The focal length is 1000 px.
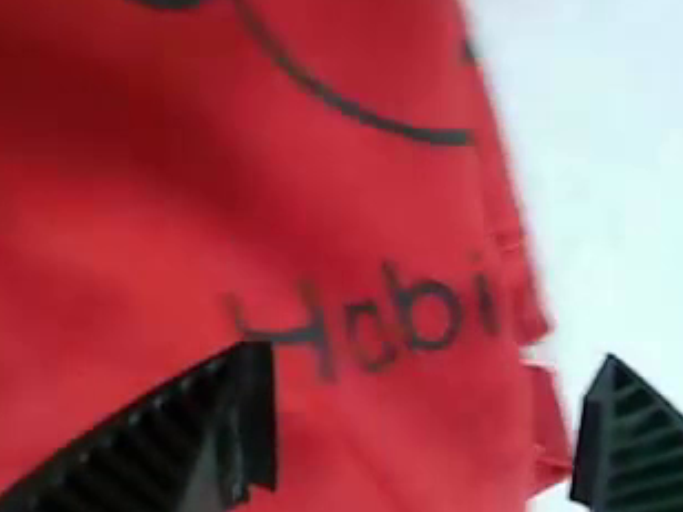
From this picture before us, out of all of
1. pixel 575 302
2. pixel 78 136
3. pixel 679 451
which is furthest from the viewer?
pixel 575 302

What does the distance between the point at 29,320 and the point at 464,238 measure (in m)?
0.08

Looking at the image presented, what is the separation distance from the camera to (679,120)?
202 millimetres

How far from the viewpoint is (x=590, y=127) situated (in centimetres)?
19.8

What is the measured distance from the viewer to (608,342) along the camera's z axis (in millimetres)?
212

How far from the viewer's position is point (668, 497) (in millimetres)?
101

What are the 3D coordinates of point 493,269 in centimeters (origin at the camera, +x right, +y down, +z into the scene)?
(3.0, 0.3, 19.7)

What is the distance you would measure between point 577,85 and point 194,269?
82 mm

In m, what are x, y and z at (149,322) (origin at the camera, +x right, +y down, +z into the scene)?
(-0.035, 0.012, 0.182)

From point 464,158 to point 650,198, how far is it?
44 millimetres

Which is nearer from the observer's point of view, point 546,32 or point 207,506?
point 207,506

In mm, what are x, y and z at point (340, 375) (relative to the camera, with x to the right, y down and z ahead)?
(0, 23, 191)

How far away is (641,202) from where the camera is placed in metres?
0.20

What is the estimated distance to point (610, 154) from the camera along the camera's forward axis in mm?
200

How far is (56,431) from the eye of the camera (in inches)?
7.29

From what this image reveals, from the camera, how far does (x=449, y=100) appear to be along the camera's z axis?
18.3 cm

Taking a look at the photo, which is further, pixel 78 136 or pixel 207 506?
pixel 78 136

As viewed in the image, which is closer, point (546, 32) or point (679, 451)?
point (679, 451)

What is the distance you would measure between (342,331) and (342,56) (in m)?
0.05

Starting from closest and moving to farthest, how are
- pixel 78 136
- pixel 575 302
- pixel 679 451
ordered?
pixel 679 451, pixel 78 136, pixel 575 302

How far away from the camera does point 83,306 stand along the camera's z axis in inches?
7.04

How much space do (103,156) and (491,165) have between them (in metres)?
0.07

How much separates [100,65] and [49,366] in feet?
0.18
